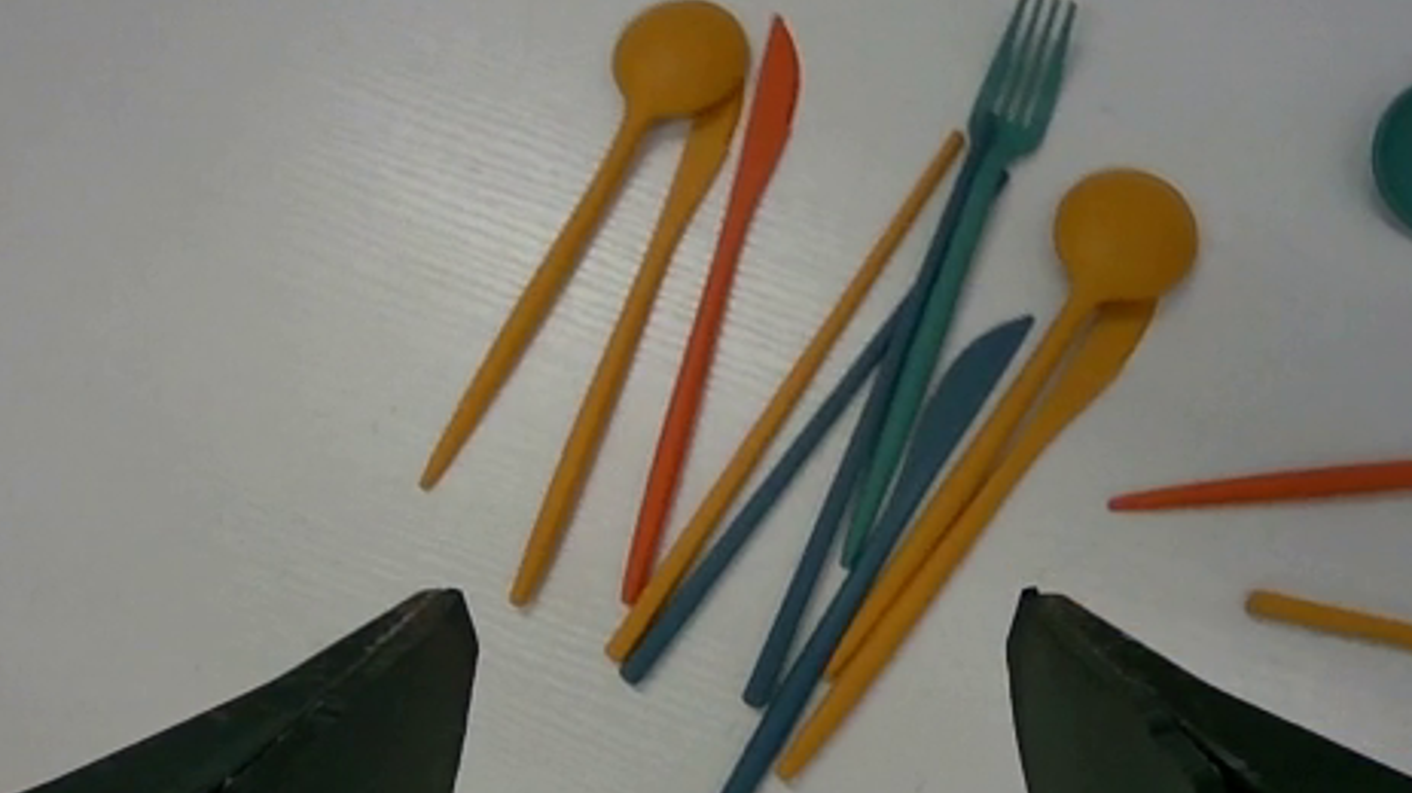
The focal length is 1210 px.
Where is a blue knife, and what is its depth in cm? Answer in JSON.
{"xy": [882, 532], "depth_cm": 34.3}
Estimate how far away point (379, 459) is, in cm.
36.9
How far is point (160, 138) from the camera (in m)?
0.40
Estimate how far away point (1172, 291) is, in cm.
34.7
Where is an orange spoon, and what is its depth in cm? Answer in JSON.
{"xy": [675, 59], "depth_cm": 37.3}
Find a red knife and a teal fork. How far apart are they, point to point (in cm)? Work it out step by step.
Red knife: pixel (721, 288), depth ≈ 36.1 cm
Teal fork: pixel (965, 227), depth ≈ 35.2 cm
Offset in the image plane ≈ 7.3 cm
Depth offset = 36.1 − 35.2 = 0.9 cm
Straight-line distance = √(offset in the image plane² + depth offset²) = √(7.3² + 0.9²) = 7.4 cm
